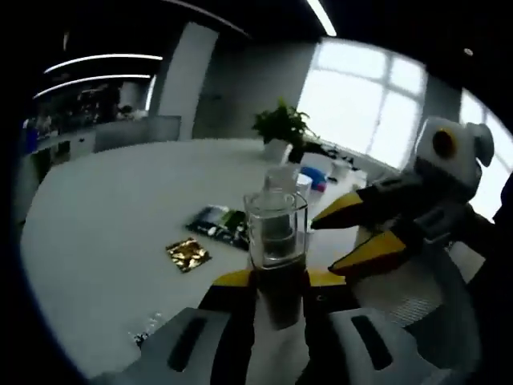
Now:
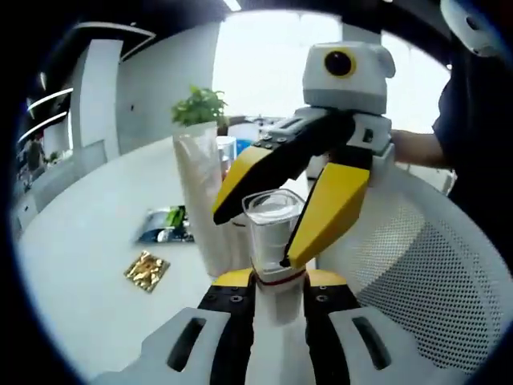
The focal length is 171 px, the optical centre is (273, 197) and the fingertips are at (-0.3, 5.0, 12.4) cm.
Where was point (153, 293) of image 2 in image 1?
[187, 274]
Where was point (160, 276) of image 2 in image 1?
[199, 263]
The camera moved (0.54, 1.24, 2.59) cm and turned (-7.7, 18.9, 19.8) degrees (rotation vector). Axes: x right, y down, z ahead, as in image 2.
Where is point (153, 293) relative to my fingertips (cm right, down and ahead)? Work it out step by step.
In image 1: (187, 274)
Lens distortion: too large to triangulate
Depth ≈ 15.7 cm
Right of the camera ≈ -16.0 cm
Down from the camera ≈ 12.7 cm
Offset = (right, down, depth) - fingertips = (-16.0, 12.7, 15.7) - (-0.3, 5.0, 12.4) = (-15.7, 7.7, 3.3) cm
Between the fingers? no
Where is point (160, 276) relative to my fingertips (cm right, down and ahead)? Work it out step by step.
In image 1: (199, 263)
Lens distortion: too large to triangulate
Depth ≈ 18.3 cm
Right of the camera ≈ -16.0 cm
Down from the camera ≈ 11.2 cm
Offset = (right, down, depth) - fingertips = (-16.0, 11.2, 18.3) - (-0.3, 5.0, 12.4) = (-15.7, 6.2, 5.9) cm
Between the fingers? no
